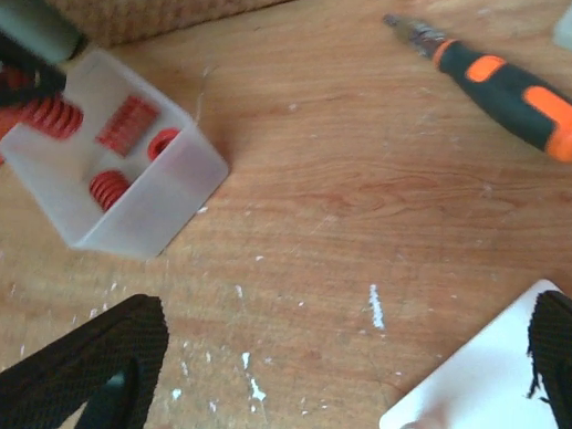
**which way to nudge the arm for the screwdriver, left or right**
Right.

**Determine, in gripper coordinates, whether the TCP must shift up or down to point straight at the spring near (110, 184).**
Down.

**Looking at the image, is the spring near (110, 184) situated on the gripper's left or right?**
Left.

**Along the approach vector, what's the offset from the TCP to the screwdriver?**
7.4 in.

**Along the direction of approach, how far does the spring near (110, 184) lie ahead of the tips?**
8.6 in.

